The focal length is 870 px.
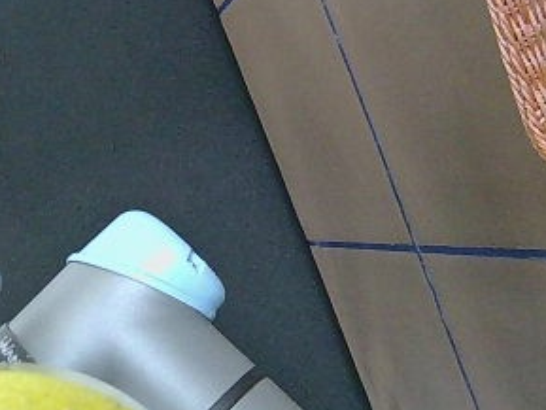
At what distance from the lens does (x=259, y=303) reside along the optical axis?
4.722 feet

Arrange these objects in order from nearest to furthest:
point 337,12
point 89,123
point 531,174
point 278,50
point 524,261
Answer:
point 531,174, point 524,261, point 337,12, point 278,50, point 89,123

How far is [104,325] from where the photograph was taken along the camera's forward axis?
440 mm

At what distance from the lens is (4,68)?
133.8 centimetres

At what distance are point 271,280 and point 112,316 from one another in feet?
3.306

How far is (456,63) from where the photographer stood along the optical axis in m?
0.817

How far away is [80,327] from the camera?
44.0 cm

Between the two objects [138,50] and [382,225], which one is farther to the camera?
[138,50]

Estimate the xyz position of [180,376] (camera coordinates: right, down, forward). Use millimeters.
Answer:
(-47, 87, 435)

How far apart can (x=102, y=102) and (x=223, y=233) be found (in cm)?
28.7

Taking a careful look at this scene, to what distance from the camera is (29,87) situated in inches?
53.05

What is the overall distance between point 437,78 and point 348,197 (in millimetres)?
358

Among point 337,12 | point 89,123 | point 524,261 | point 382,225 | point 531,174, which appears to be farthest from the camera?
point 89,123

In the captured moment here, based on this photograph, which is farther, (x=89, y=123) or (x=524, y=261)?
(x=89, y=123)

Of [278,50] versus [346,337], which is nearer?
[278,50]

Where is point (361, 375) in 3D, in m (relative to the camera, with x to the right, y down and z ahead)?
(0.145, 0.280, 1.448)

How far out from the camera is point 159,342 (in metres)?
0.440

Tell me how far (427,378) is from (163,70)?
629 mm

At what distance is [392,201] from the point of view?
1.066 meters

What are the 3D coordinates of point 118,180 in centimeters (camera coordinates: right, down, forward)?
(-24.8, -3.9, 138.3)

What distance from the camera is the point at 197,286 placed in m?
0.472

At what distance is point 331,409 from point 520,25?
3.189 ft

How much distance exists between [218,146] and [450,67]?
0.646 meters
